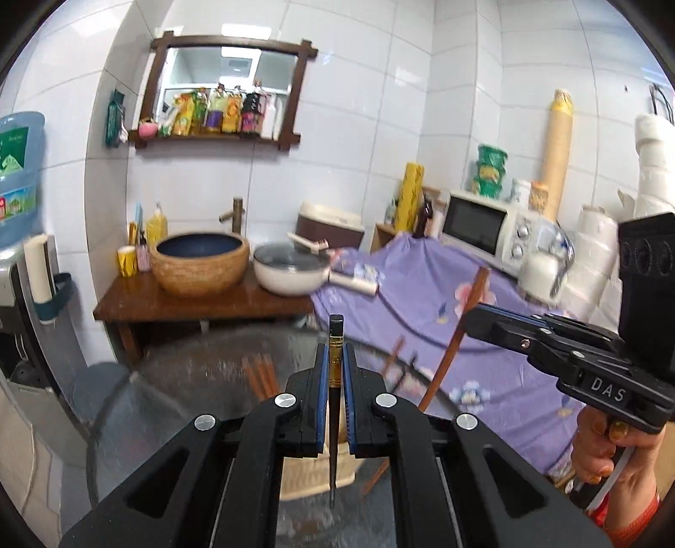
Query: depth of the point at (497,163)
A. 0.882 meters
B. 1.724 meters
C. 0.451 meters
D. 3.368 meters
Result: A
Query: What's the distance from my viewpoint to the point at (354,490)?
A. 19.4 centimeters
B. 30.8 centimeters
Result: B
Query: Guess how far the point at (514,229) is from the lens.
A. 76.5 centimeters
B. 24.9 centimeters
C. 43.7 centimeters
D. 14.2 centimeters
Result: A
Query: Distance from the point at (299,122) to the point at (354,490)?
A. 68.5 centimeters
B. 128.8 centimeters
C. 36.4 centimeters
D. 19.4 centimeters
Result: B
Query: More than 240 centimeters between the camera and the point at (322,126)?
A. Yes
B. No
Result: B
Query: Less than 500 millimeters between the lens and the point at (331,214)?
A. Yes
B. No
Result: B
